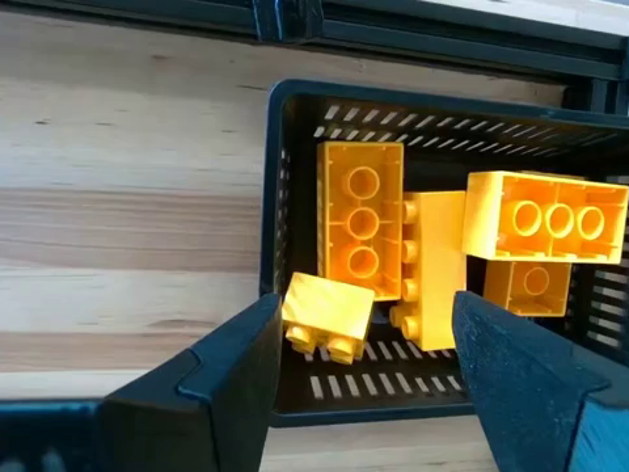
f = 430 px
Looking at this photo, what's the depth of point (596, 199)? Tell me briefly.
Approximately 166 millimetres.

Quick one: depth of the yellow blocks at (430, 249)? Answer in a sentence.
It's about 166 millimetres away.

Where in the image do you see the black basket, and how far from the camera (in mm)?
(455, 125), 156 millimetres

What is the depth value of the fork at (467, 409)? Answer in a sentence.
I don't see a fork.

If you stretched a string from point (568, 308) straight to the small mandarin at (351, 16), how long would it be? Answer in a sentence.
I can't tell, because I don't see any small mandarin.

